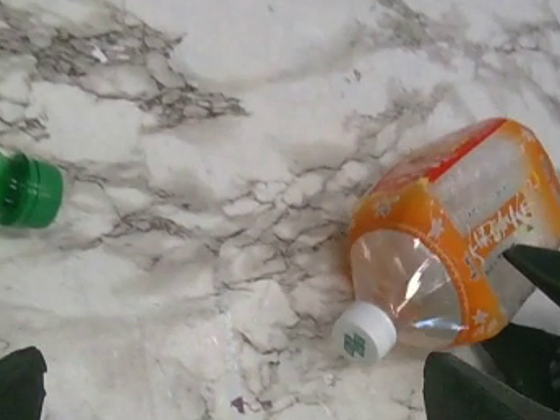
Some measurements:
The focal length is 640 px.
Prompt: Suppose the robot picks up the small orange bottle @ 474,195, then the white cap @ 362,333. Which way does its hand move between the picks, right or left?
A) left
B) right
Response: A

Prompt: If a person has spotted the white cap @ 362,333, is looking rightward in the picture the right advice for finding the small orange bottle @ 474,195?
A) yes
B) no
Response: A

